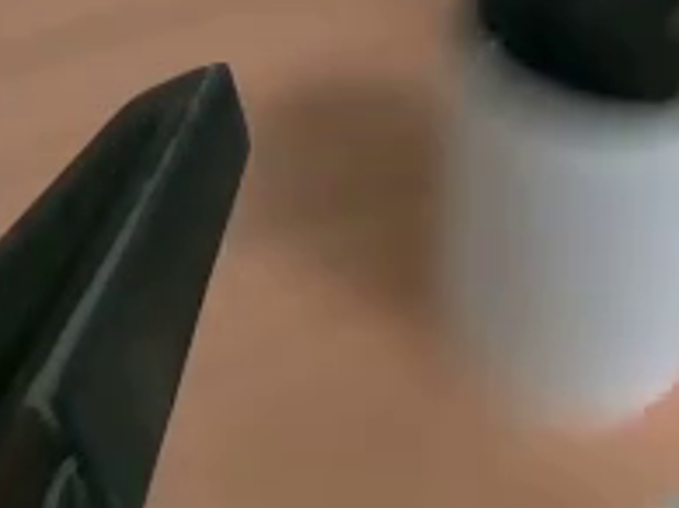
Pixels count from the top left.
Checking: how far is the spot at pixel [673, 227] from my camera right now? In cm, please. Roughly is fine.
It's roughly 46 cm from the lens.
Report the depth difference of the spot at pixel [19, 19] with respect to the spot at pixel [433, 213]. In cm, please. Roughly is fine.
My estimate is 14 cm.
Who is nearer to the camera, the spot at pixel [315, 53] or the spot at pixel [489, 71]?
I'd say the spot at pixel [489, 71].
